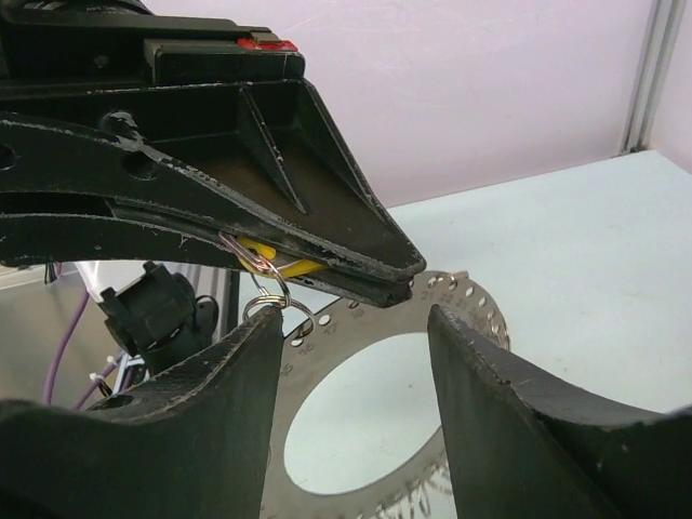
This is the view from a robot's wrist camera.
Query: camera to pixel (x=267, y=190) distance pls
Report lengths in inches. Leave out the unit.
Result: 5.4
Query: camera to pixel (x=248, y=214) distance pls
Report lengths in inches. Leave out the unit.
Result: 5.0
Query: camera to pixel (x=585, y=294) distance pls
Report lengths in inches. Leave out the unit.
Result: 21.7
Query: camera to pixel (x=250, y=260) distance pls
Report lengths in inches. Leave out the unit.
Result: 5.3
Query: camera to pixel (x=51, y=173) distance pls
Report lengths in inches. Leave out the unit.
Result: 4.7
